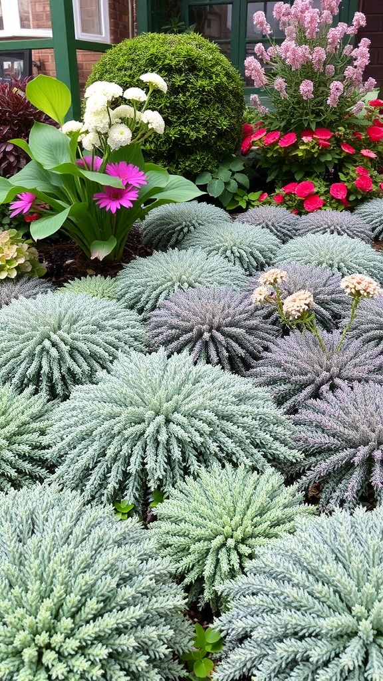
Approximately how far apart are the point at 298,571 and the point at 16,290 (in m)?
2.07

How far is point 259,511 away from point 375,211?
9.62 ft

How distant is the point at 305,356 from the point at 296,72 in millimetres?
3054

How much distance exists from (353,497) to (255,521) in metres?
0.33

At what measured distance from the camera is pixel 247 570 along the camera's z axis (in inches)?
45.9

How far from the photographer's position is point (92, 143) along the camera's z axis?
8.73ft

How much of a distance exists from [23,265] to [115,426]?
5.49 ft

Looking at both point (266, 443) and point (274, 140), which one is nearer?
point (266, 443)

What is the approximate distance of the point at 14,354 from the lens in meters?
1.93

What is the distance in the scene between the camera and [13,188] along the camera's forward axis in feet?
8.54

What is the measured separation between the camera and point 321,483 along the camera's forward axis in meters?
1.65

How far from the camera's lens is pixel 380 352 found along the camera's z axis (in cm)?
201

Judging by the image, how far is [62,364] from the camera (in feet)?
6.32

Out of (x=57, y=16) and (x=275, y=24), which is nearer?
(x=57, y=16)

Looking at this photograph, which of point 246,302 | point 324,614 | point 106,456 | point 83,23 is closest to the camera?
point 324,614

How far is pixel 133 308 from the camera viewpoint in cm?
254

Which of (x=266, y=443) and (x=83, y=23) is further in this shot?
(x=83, y=23)

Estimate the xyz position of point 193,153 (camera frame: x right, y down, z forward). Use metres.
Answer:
(0.01, -1.40, 3.81)

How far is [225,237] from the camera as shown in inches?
118

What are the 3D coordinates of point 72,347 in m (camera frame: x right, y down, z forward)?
(-0.46, 0.03, 1.99)

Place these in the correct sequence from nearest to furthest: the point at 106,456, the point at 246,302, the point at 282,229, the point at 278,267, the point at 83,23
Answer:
the point at 106,456, the point at 246,302, the point at 278,267, the point at 282,229, the point at 83,23

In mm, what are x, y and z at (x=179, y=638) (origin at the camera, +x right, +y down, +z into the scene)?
(-25, 632, 1085)

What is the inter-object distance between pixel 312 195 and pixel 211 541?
3130 mm
